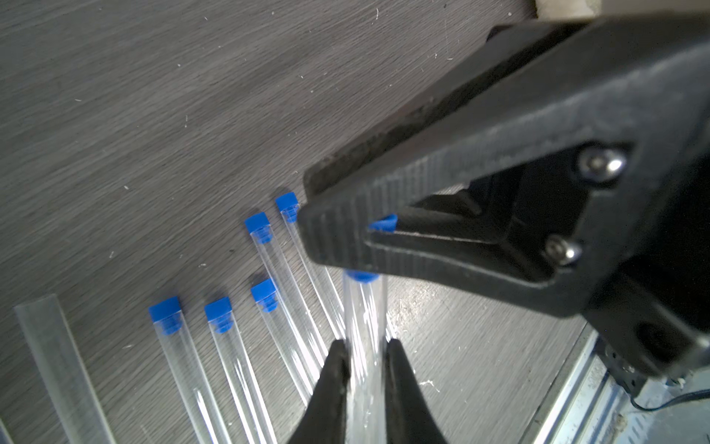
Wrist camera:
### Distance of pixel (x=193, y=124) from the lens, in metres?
0.189

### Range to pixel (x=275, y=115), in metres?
0.209

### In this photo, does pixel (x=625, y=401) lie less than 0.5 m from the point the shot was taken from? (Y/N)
Y

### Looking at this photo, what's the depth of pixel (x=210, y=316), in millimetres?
174

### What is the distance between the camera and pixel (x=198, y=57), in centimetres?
19.7

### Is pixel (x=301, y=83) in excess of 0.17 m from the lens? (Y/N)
Y

